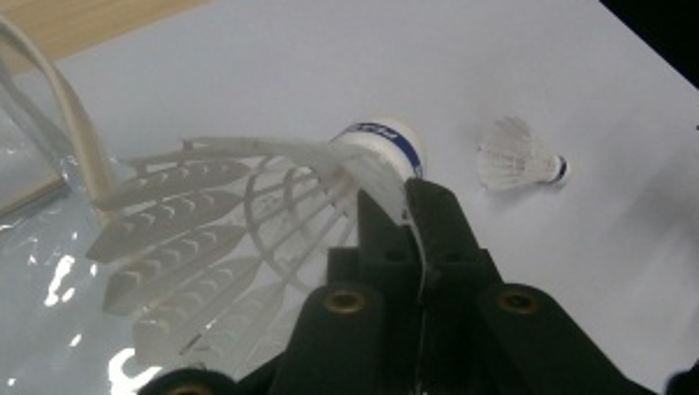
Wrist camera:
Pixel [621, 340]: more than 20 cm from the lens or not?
Yes.
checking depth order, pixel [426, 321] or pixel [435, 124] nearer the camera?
pixel [426, 321]
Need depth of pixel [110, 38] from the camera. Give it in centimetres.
42.3
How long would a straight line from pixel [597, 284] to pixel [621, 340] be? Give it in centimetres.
4.6
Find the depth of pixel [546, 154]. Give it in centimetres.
40.9
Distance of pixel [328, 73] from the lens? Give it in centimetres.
44.0
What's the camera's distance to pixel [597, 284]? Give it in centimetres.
41.7
